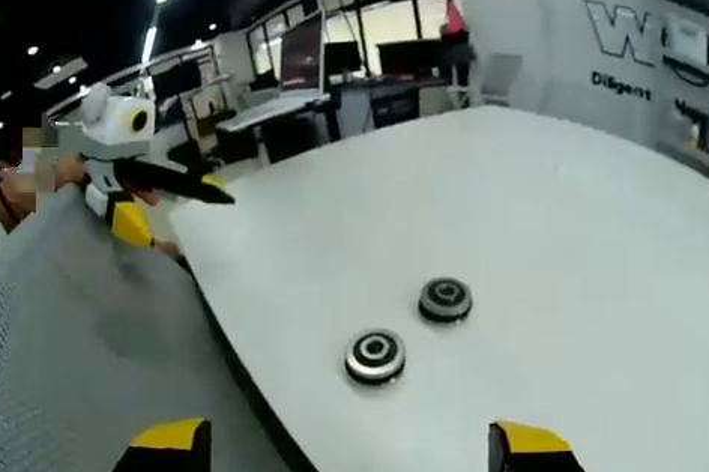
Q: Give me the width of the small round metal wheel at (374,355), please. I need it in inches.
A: 1.6 inches
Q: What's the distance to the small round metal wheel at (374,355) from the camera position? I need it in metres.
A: 0.204 metres
